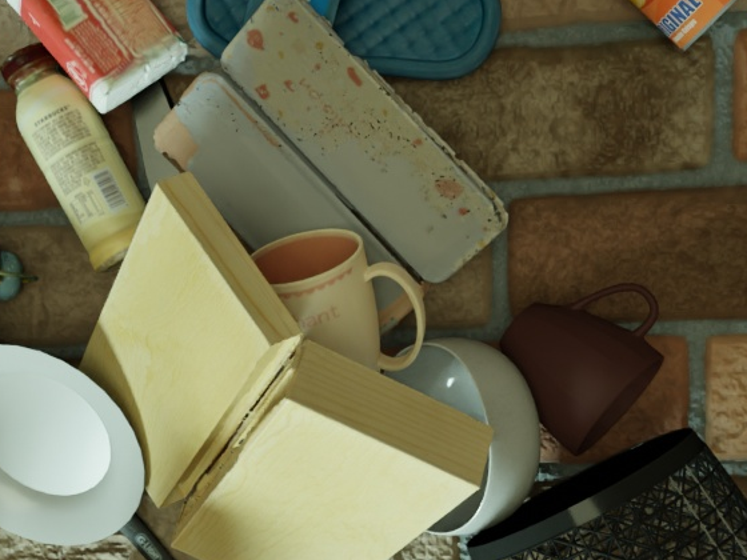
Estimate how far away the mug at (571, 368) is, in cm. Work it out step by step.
Endpoints: (523, 378), (657, 304)
Physical span ~ 10.3 cm
Apparent span = sqrt((657 - 523)**2 + (378 - 304)**2) = 153 px
Focal length ~ 1220 px
Distance from the camera = focal length * physical span / apparent span = 1220 * 10.3 / 153 = 82.1 cm
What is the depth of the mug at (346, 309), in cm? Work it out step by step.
Endpoints: (264, 245), (416, 358)
Physical span ~ 12.4 cm
Apparent span = sqrt((416 - 264)**2 + (358 - 245)**2) = 189 px
Distance from the camera = focal length * physical span / apparent span = 1220 * 12.4 / 189 = 80.0 cm
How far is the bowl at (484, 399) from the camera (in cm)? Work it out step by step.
Endpoints: (442, 338), (491, 525)
Physical span ~ 13.1 cm
Apparent span = sqrt((491 - 442)**2 + (525 - 338)**2) = 193 px
Distance from the camera = focal length * physical span / apparent span = 1220 * 13.1 / 193 = 82.8 cm
